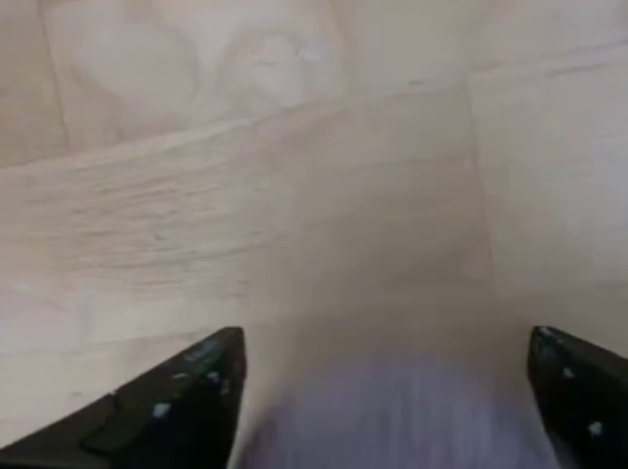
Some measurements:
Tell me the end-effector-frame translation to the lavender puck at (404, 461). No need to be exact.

The move is 0.01 meters to the right, 0.03 meters down and 0.00 meters back.

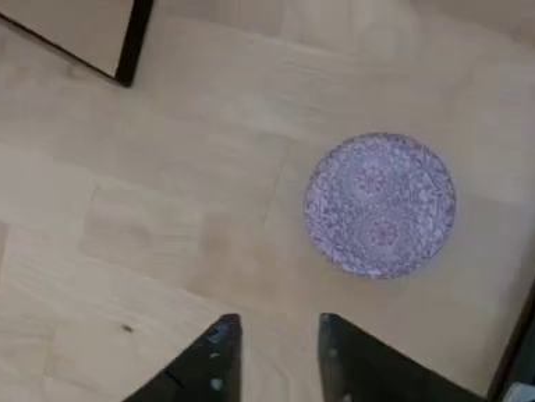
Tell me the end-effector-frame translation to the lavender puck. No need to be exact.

The move is 0.05 meters to the right, 0.01 meters up and 0.09 meters forward.

